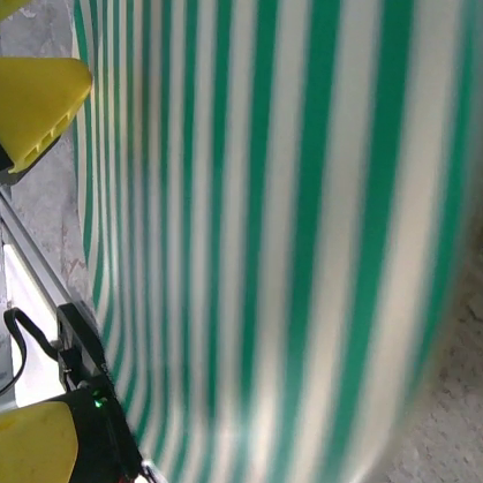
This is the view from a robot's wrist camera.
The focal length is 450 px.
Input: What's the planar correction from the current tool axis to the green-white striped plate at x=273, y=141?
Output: 0.2 centimetres left, then 4.5 centimetres up
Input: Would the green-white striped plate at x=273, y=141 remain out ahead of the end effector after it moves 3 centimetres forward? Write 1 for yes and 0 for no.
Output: 1
